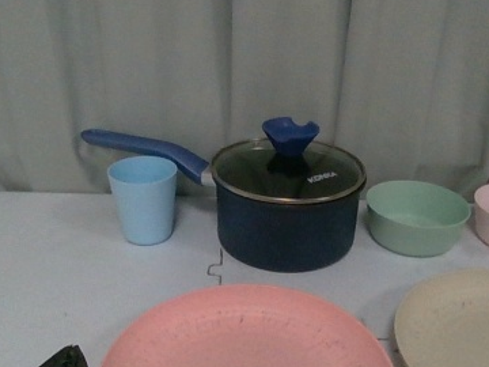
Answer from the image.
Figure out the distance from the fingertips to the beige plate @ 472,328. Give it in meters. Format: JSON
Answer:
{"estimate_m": 0.450}
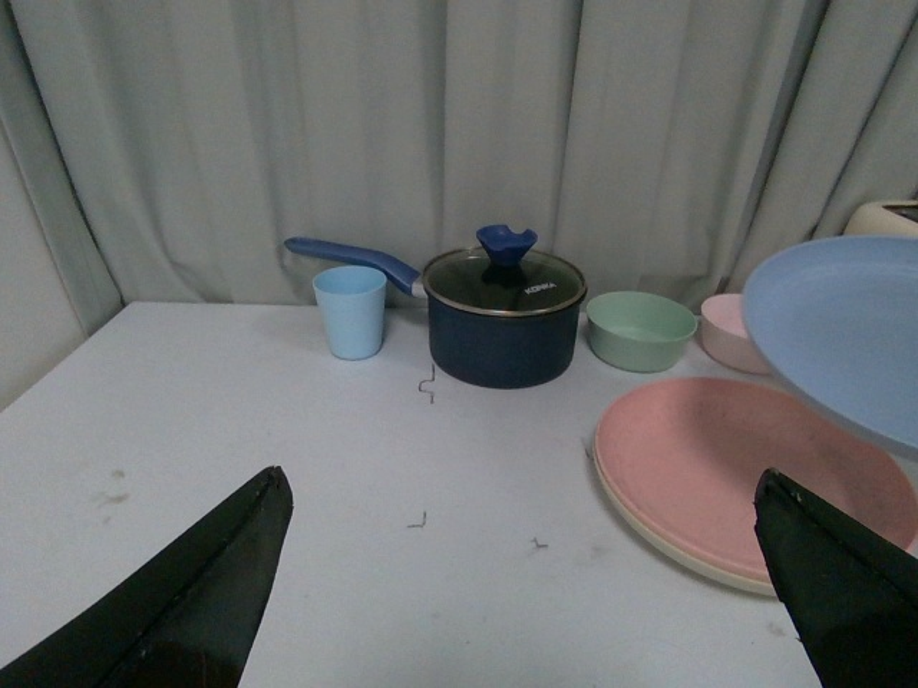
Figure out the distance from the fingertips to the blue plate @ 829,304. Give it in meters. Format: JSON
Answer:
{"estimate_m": 0.437}
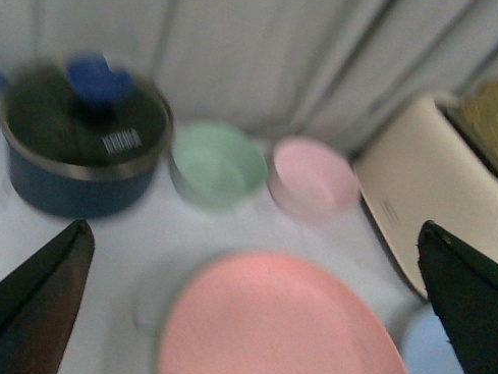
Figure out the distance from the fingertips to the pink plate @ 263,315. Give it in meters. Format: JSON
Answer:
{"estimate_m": 0.333}
